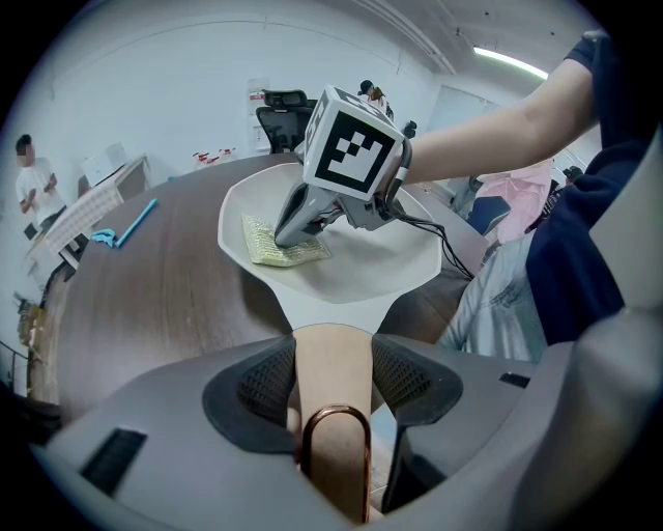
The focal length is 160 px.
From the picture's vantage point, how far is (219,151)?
4.972 ft

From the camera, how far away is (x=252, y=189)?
0.229 meters

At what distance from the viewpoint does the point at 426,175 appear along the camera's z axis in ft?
0.585

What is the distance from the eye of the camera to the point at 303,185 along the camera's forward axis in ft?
0.615

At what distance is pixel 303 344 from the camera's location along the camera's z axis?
0.089 metres

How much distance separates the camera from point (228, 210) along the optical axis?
0.576ft

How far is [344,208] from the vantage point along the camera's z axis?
15.3 cm

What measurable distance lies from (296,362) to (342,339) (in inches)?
1.23

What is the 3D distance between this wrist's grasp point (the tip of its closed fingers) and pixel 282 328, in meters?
0.109

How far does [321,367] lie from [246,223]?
21.0 cm

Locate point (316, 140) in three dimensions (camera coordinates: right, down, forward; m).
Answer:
(-0.012, -0.085, 0.093)

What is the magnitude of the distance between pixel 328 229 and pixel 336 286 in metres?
0.123

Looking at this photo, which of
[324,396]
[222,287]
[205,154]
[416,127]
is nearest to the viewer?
[324,396]

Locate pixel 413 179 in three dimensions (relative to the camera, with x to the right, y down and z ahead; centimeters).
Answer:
(10.9, -11.2, 18.7)

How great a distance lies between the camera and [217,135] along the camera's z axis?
1.413 meters

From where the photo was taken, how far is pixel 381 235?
294 millimetres

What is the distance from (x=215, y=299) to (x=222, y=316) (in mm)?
30

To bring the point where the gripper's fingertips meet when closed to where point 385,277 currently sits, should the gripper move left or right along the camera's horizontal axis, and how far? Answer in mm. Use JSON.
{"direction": "right", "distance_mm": 73}

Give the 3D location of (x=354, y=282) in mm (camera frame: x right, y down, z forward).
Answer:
(32, 32, 236)

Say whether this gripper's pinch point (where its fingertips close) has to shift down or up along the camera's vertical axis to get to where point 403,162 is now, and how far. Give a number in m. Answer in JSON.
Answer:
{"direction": "up", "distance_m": 0.133}

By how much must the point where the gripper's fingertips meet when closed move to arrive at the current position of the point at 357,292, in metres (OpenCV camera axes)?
(0.027, -0.008, 0.113)

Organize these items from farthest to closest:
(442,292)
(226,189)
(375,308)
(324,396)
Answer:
(226,189), (442,292), (375,308), (324,396)

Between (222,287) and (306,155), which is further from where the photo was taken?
(222,287)

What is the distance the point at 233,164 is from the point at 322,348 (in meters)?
0.685

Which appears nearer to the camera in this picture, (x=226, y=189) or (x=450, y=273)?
(x=450, y=273)

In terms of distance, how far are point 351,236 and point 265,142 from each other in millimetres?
2359

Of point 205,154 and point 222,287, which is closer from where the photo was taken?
point 222,287
